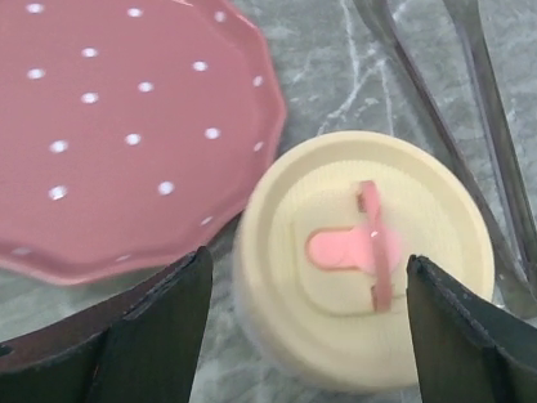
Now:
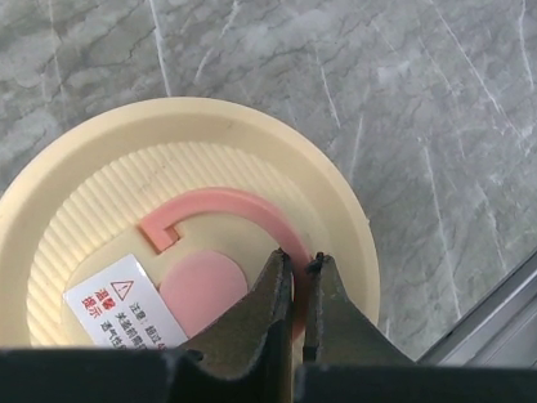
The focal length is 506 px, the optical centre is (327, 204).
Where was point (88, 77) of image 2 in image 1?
out of view
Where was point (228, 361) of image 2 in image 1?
on the gripper
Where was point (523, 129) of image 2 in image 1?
out of view
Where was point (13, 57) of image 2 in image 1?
out of view
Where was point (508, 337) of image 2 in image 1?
out of view
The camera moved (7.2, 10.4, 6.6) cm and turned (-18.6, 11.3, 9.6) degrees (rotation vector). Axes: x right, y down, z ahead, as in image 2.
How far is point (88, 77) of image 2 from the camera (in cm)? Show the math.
In image 1: out of view, so can't triangulate
Estimated depth ≈ 20.4 cm
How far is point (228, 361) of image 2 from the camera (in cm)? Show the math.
In image 1: it moves with the camera, so can't triangulate
Estimated depth ≈ 7.3 cm
